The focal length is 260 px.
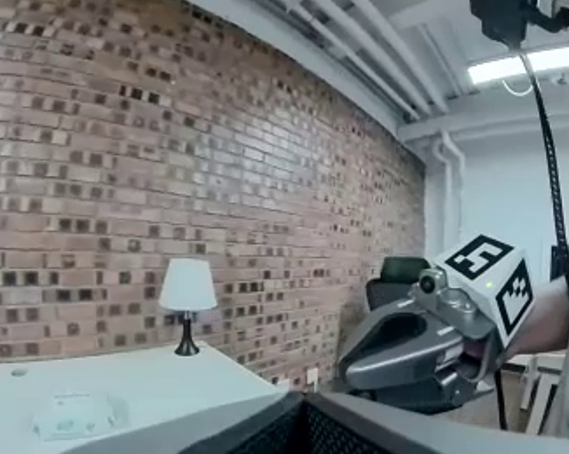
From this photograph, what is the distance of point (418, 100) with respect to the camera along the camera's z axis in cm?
202.5

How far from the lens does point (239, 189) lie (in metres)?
1.26

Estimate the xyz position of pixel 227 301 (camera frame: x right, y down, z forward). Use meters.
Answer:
(-0.265, 0.338, 1.170)

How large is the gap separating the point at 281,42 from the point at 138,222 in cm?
133.2

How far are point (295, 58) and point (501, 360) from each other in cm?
181.5

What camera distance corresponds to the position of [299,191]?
152.1 centimetres

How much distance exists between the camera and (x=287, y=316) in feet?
4.60

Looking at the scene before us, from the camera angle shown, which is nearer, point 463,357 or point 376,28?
point 463,357

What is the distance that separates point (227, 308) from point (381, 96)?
223.8 centimetres

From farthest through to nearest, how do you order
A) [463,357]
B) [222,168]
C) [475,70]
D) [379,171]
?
[379,171], [475,70], [222,168], [463,357]

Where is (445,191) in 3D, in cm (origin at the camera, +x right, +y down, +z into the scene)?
(169.4, -42.2, 254.1)

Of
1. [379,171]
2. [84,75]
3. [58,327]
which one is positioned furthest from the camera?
[379,171]

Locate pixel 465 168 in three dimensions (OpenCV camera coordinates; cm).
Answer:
(189.9, -67.8, 248.1)

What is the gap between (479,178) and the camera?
237.6 cm

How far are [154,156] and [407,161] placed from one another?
2.44 meters

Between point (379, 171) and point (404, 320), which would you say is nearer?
point (404, 320)

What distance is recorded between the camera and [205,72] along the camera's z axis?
45.56 inches

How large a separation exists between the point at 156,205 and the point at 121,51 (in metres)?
0.65

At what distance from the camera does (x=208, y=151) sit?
1159 millimetres

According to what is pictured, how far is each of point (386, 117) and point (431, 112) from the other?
17.43 inches

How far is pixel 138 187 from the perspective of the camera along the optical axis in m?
0.95

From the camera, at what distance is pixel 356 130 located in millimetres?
1977

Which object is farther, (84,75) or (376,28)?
(376,28)
